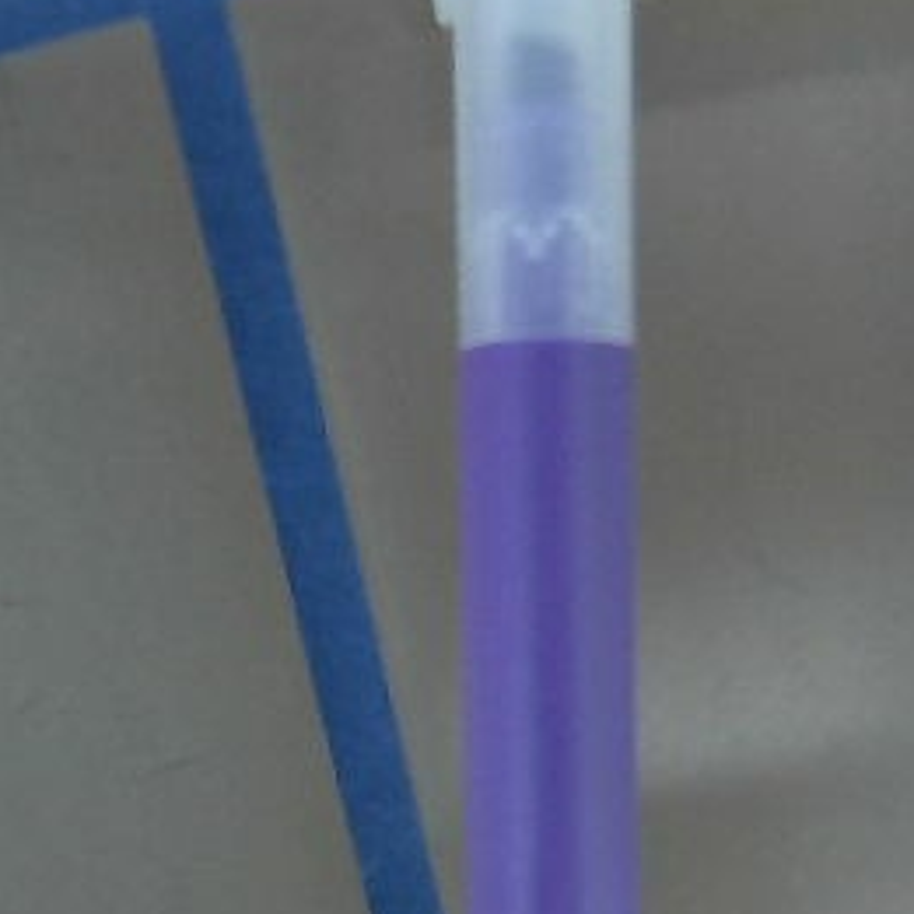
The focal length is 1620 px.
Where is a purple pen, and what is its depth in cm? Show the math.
Pixel: (544, 82)
Edge pixels: (466, 680), (630, 678)
Size in pixels = √((630 - 466)² + (680 - 678)²) = 164 px
Actual size ≈ 1.5 cm
Depth = focal length × actual size / size in pixels = 1620 × 1.5 / 164 = 14.8 cm
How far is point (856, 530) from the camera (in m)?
0.215
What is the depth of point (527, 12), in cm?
14.9
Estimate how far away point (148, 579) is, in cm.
21.9
